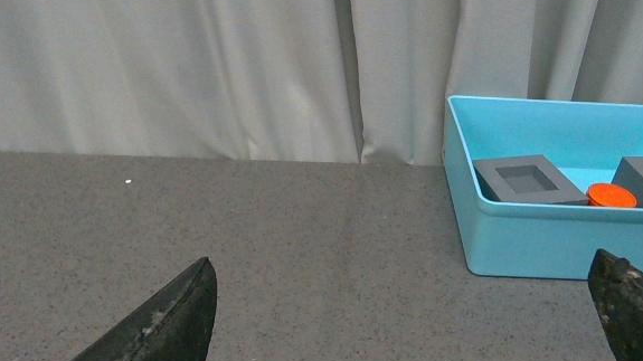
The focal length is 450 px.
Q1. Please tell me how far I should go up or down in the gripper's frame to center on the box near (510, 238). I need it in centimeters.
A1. 18.9 centimetres down.

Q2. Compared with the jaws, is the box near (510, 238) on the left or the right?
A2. Right.

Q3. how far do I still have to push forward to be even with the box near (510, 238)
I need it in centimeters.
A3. Roughly 26.4 centimetres.

